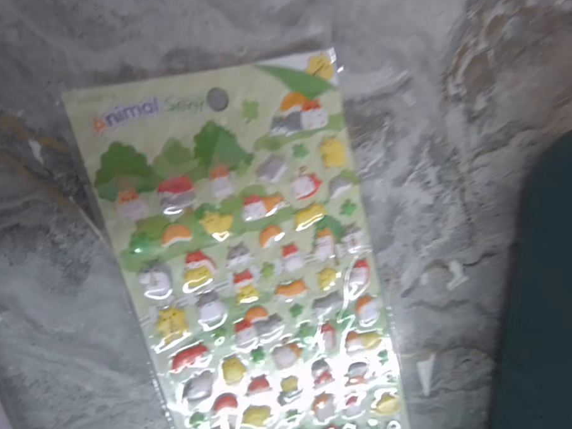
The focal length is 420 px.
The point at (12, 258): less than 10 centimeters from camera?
No
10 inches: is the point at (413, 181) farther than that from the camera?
No
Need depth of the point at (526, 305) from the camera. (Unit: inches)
7.3 inches
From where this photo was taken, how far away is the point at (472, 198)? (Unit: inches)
7.7 inches
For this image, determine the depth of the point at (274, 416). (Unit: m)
0.189 meters
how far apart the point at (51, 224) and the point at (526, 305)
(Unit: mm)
198 millimeters
